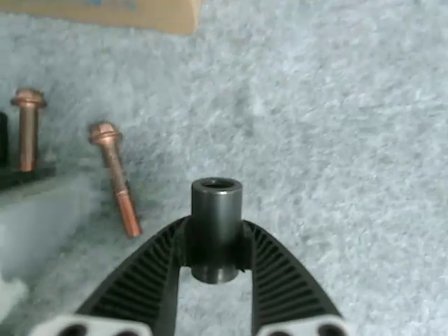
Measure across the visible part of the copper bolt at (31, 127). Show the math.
Physical span ~ 4.5 cm
Opposite edges: (26, 88), (36, 157)
Span in the image = sqrt((36 - 26)**2 + (157 - 88)**2) = 70 px
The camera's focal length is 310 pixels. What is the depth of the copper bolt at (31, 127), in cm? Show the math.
Depth = focal length * physical span / span in the image = 310 * 4.5 / 70 = 19.9 cm
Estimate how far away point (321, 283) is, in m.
0.20
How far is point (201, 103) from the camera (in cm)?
21.4
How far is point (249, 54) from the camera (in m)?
0.22
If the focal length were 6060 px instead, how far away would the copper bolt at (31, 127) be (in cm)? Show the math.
Depth = focal length * physical span / span in the image = 6060 * 4.5 / 70 = 389.6 cm
